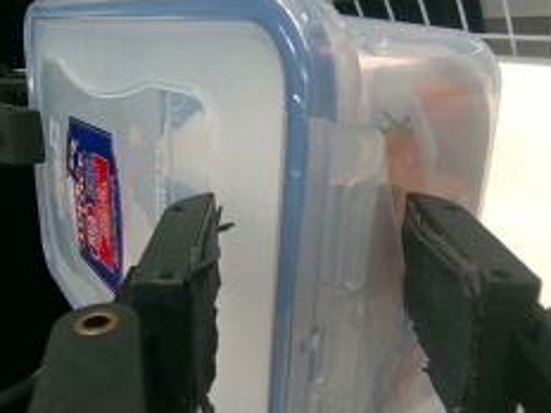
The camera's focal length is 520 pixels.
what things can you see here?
plastic container with a lid, gripper fingers, white wire rack, pale surface
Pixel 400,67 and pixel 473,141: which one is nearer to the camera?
Pixel 400,67
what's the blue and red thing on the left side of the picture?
a label on the lid
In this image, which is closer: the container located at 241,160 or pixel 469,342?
Pixel 469,342
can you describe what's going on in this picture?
a clear plastic food container with a blue-edged lid is tipped on its side between two dark gripper fingers. there's something orange-red inside it, and a blue and red label on the lid. part of a white wire rack and a bright pale surface show in the background.
